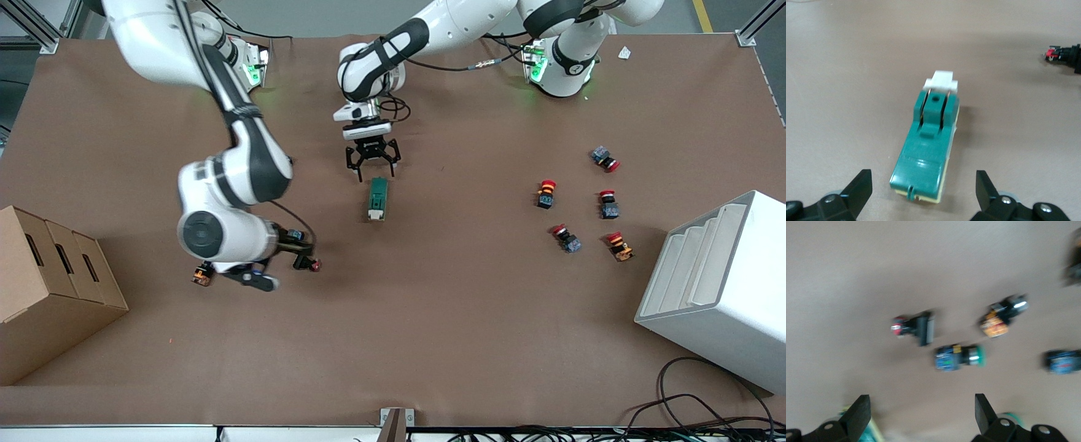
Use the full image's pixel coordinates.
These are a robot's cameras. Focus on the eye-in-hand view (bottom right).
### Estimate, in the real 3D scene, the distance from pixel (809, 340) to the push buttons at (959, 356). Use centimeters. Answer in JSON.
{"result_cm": 26.3}

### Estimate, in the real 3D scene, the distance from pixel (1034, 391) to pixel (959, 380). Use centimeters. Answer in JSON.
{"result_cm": 16.0}

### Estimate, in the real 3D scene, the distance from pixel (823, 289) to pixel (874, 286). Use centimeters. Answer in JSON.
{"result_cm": 8.0}

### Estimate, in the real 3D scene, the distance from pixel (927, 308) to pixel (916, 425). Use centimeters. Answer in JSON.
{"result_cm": 26.8}

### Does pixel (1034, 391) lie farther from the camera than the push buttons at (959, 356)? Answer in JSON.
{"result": true}

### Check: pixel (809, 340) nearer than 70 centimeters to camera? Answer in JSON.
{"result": true}

